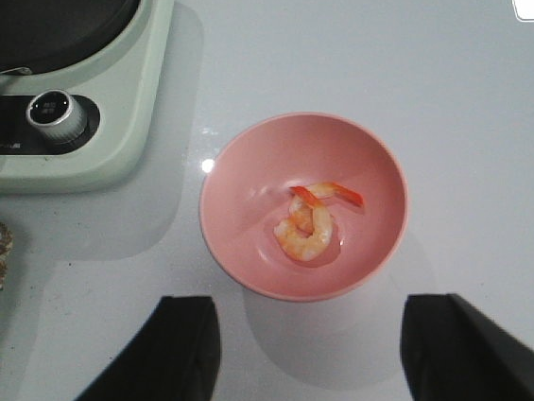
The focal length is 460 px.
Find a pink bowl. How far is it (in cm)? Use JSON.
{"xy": [295, 148], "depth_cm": 34.2}
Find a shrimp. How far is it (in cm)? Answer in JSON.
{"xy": [301, 248], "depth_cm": 33.1}
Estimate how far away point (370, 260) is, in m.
0.301
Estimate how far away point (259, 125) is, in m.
0.324
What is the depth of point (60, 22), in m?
0.376
